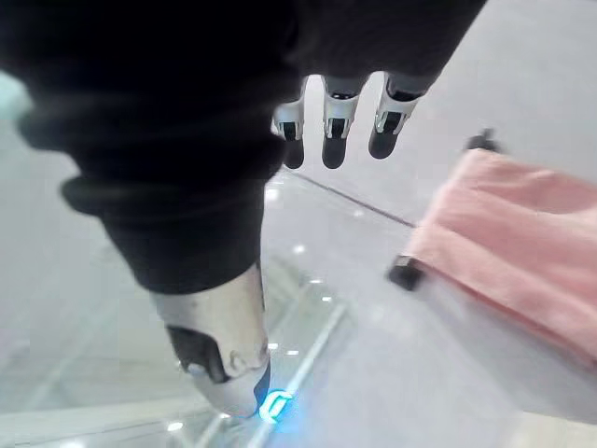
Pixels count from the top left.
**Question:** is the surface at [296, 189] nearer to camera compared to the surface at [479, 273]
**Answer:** nope

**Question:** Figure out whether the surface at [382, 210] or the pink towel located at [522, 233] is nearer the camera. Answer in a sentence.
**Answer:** The nearer one is the pink towel located at [522, 233].

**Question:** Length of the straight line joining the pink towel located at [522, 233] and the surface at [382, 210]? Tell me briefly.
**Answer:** Approximately 23.3 cm.

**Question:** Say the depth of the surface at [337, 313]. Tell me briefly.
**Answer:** Depth: 52.2 cm.

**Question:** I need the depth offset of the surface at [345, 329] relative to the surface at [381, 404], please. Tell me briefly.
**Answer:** About 6.7 cm further away.

